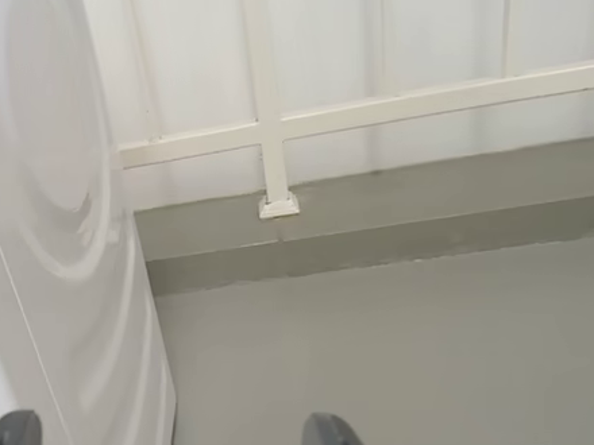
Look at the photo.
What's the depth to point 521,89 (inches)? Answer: Relative to the camera, point 521,89 sits at a depth of 46 inches.
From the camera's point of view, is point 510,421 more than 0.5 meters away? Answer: Yes.
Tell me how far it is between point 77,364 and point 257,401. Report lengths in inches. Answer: A string stretched from point 77,364 to point 257,401 would measure 17 inches.
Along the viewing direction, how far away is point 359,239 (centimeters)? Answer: The range from the camera to point 359,239 is 114 centimeters.
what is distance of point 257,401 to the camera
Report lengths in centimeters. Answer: Relative to the camera, point 257,401 sits at a depth of 85 centimeters.
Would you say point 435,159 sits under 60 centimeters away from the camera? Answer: No.
